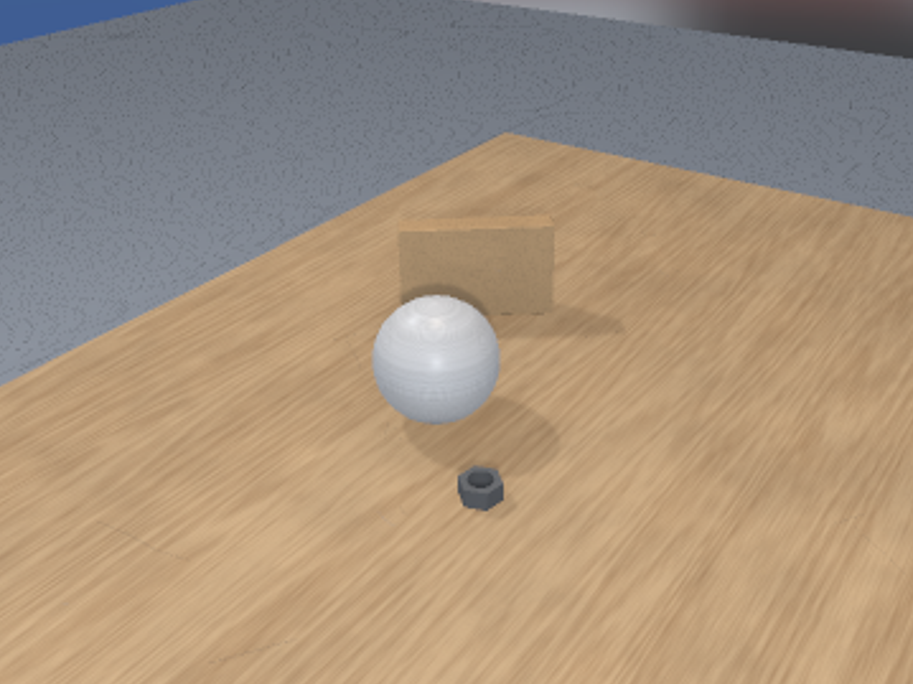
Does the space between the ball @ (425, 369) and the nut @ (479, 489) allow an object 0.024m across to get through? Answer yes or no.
yes
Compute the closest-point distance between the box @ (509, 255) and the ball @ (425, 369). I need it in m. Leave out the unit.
0.072
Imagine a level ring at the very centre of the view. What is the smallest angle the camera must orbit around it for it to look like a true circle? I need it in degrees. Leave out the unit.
60
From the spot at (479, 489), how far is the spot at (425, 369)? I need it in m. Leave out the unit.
0.065
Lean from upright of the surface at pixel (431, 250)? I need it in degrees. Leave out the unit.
0
